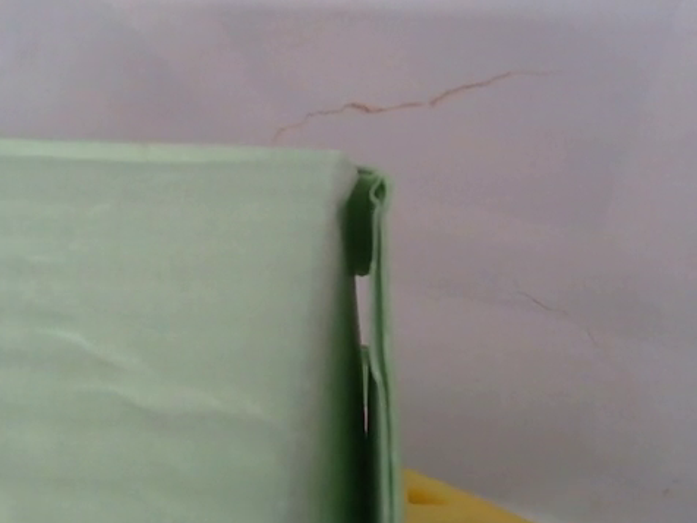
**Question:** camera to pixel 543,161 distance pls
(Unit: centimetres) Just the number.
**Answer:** 15.7

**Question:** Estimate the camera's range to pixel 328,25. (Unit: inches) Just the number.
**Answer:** 7.5

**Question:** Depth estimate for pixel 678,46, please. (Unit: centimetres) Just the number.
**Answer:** 15.6

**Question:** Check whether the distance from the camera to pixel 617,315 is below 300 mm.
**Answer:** Yes.

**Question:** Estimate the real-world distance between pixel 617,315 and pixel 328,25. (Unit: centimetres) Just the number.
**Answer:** 12.7

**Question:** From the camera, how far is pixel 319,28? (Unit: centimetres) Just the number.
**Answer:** 19.2

